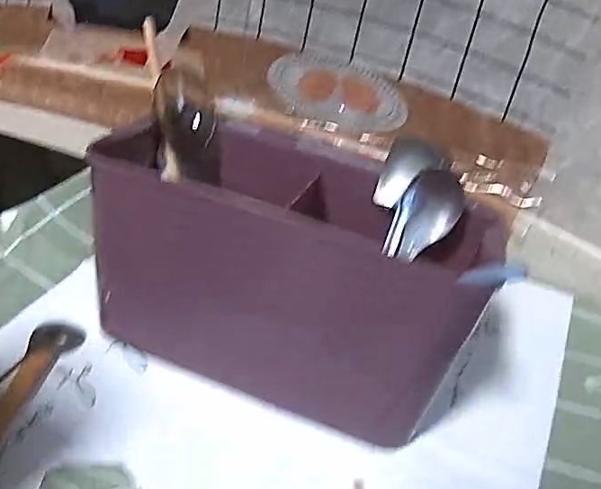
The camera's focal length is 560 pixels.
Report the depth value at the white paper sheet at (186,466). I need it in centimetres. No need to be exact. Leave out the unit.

23

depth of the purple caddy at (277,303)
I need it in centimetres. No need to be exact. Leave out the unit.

24

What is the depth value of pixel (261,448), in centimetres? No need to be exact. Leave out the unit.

25

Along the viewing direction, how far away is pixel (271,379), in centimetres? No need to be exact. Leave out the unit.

26

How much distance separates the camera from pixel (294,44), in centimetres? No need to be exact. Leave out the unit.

43

